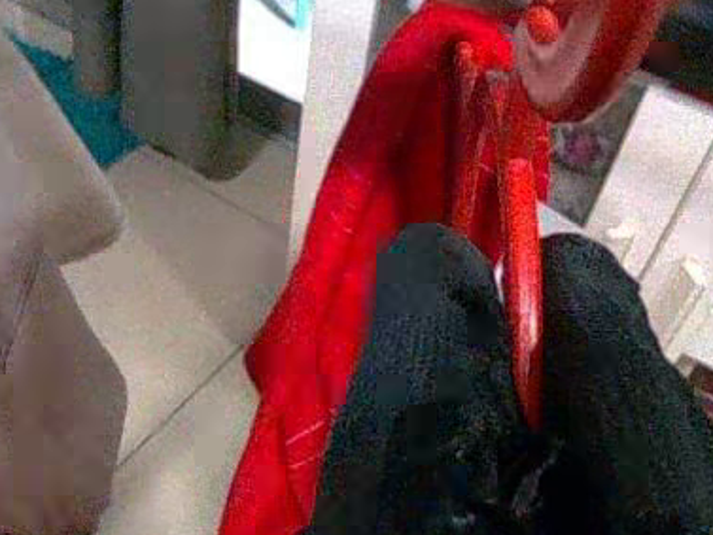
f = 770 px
> Give the depth of point (422,397) relative to the camera.
(A) 0.033 m
(B) 0.220 m
(C) 0.062 m
(D) 0.117 m
C
> What depth does the camera see point (220,348) at?
(A) 0.272 m
(B) 0.530 m
(C) 1.033 m
(D) 2.014 m
C
> depth of point (169,0)
(A) 0.989 m
(B) 2.063 m
(C) 0.475 m
A
> distance camera point (640,382)
(A) 0.035 m
(B) 0.064 m
B
> how far away is point (572,275) from the camera in this shot
(A) 0.076 m
(B) 0.167 m
A
> Point (634,356) is how far from the camera?
(A) 0.066 m
(B) 0.139 m
A
